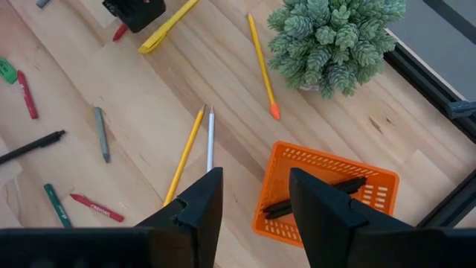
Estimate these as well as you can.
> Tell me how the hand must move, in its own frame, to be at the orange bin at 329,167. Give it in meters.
right: 0.116, down: 0.099, forward: 0.195
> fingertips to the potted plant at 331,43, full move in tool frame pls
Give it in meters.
right: 0.089, up: 0.057, forward: 0.174
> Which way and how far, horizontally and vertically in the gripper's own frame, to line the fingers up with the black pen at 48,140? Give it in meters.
left: 0.296, down: 0.079
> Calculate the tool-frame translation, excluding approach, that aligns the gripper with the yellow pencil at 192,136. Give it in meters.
left: 0.076, down: 0.071
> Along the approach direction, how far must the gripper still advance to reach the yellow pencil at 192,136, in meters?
0.238
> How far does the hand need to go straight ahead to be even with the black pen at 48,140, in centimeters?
24.2
